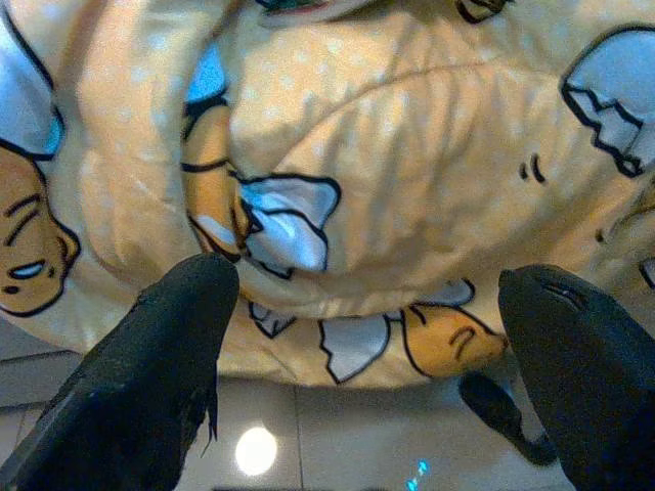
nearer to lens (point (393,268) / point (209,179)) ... point (209,179)
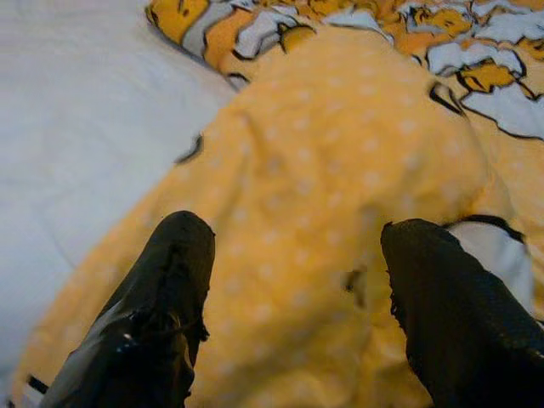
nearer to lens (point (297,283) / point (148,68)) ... point (297,283)
